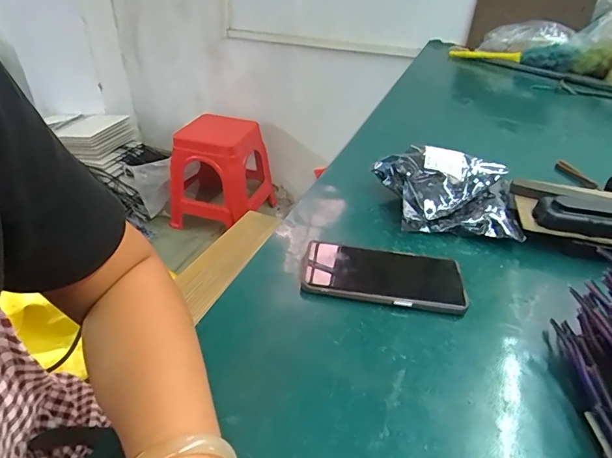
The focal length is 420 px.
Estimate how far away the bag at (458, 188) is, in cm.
52.8
